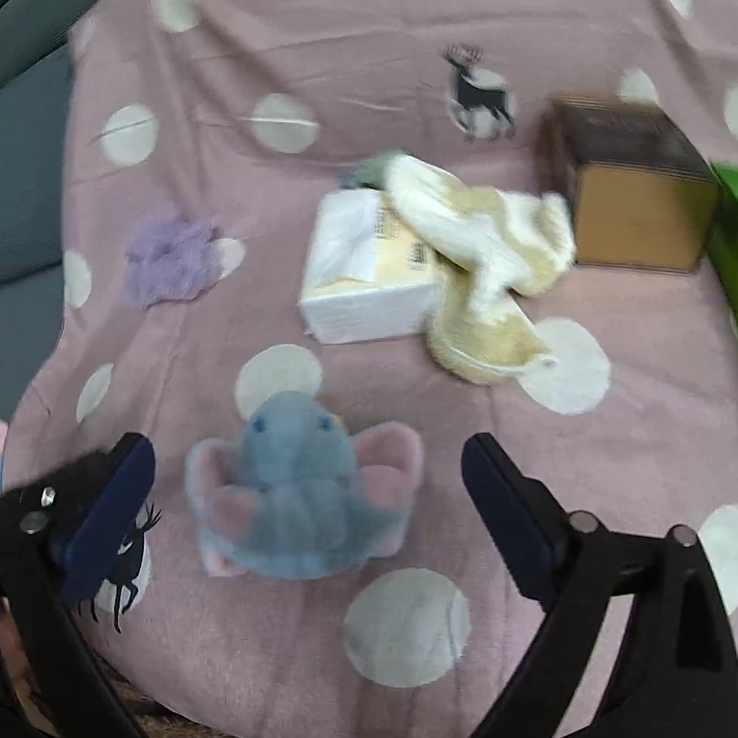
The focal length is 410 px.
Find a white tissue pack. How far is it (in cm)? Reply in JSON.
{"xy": [370, 280], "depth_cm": 25.3}
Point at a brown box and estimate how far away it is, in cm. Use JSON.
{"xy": [641, 191], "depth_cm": 19.7}
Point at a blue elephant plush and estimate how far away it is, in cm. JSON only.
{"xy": [304, 500], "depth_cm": 18.3}
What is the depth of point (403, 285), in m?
0.246
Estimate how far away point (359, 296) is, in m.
0.256
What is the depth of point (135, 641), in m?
0.191
